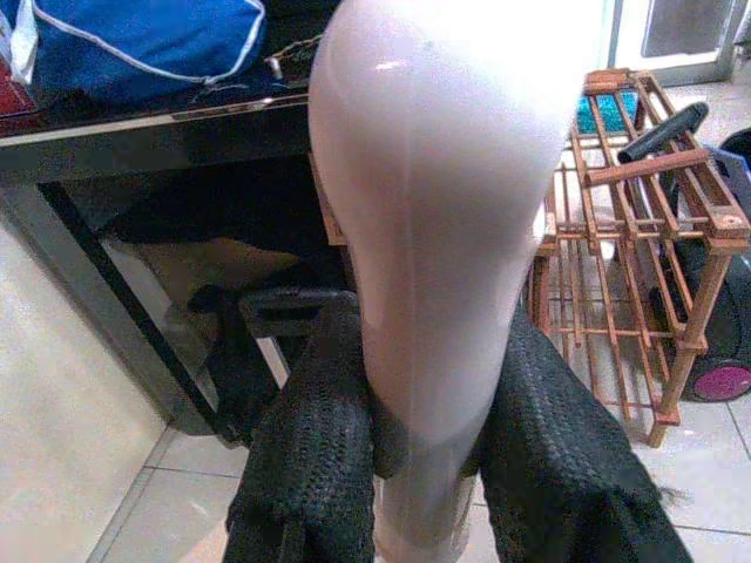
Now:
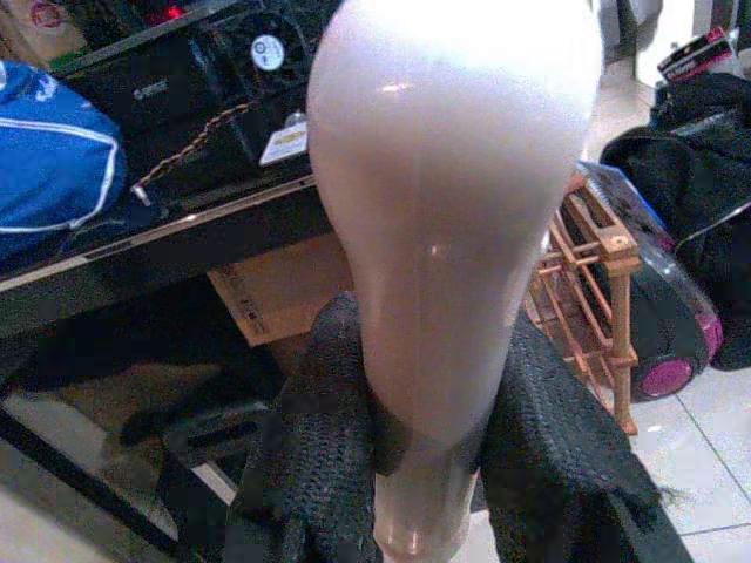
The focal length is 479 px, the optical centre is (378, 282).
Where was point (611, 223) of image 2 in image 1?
[727, 203]
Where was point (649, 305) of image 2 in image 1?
[730, 304]
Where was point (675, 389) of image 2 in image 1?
[728, 398]
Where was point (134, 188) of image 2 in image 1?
[270, 58]
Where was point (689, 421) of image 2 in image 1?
[734, 433]
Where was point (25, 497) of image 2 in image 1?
[98, 334]
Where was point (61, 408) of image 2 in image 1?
[139, 266]
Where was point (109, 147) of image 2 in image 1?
[257, 11]
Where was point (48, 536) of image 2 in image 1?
[110, 374]
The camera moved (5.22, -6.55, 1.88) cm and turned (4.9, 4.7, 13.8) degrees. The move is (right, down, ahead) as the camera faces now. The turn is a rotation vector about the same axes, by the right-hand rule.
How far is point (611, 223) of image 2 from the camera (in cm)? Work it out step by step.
Match in image 1: (727, 203)
Lens distortion: small
Without the rotation = (727, 203) rotated by (-4.9, -4.7, -13.8) degrees = (644, 176)
Shift in y = 176 - 223 = -47 px
Pixels from centre = 176 - 282 = -106 px
Depth = (focal length * move down - pixels from centre * move ahead) / shift = (479 * (-6.55) - (-106) * 1.88) / (-47) = (-3137.45 - (-199.28)) / (-47) = -2938.17 / (-47) = 62.5 cm
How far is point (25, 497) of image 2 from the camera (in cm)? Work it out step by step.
Match in image 1: (98, 334)
Lens distortion: small
Without the rotation = (98, 334) rotated by (-4.9, -4.7, -13.8) degrees = (64, 455)
Shift in y = 455 - 497 = -42 px
Pixels from centre = 455 - 282 = 173 px
Depth = (focal length * move down - pixels from centre * move ahead) / shift = (479 * (-6.55) - 173 * 1.88) / (-42) = (-3137.45 - 325.24) / (-42) = -3462.69 / (-42) = 82.4 cm
